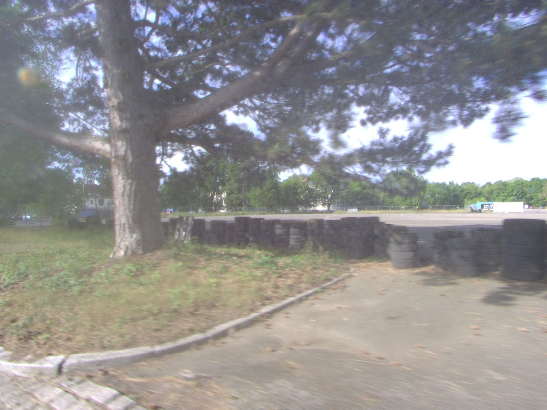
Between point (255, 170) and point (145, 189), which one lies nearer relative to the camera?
point (145, 189)

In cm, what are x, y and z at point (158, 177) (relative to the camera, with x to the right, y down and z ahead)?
(-256, -60, 754)

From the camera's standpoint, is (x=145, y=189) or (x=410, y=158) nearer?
(x=145, y=189)

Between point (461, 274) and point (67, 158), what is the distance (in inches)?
595

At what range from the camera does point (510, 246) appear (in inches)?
258

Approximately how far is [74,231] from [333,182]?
13.6 metres

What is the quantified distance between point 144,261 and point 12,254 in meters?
5.48

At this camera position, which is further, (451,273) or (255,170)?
(255,170)

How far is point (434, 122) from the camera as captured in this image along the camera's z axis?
425 centimetres

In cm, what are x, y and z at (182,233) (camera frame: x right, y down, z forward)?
(-390, 119, 1439)

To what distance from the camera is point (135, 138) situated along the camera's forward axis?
23.0 ft

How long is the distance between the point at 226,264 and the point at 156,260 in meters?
1.33

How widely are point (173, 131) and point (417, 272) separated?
6.33 meters

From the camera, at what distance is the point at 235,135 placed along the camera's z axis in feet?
28.4

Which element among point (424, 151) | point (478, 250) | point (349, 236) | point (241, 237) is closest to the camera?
point (478, 250)

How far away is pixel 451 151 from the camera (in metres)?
9.76

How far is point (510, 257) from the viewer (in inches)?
257

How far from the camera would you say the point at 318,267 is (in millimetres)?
7101

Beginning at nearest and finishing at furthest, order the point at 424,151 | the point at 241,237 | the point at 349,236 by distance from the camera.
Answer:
the point at 349,236
the point at 424,151
the point at 241,237

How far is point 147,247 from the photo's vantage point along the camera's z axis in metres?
6.98

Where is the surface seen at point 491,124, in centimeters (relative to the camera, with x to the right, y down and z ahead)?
(260, -92, 397)

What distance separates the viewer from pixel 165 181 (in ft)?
46.5

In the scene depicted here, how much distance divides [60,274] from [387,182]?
831cm
